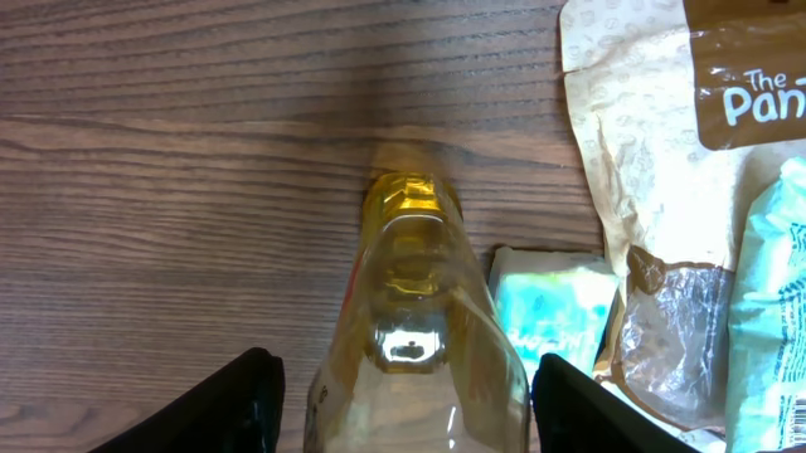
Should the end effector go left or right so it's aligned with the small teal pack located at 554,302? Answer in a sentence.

Aligning the TCP with the small teal pack located at 554,302 requires a shift to the right.

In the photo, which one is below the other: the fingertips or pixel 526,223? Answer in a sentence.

The fingertips appear below pixel 526,223 in the photo.

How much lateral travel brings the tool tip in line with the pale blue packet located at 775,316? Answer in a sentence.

Lining my fingers up with the pale blue packet located at 775,316 takes a sideways move of 13.8 cm to the right.

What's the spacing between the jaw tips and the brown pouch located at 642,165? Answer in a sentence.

Right now, the brown pouch located at 642,165 is 12.5 cm from the gripper tips.

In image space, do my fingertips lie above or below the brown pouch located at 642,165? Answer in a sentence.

In the camera image, the fingertips are below the brown pouch located at 642,165.

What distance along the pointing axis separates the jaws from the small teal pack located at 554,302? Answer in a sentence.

The small teal pack located at 554,302 lies ahead of the gripper tips, along the gripper axis, by 7.2 cm.

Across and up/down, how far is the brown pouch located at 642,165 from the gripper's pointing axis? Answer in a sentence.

The alignment correction needed for the brown pouch located at 642,165 in the gripper's frame is 9.2 cm to the right and 2.5 cm up.

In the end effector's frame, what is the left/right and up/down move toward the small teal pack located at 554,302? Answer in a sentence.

The alignment correction needed for the small teal pack located at 554,302 in gripper coordinates is 6.5 cm to the right and 3.3 cm down.

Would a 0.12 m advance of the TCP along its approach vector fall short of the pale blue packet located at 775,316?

Nope.

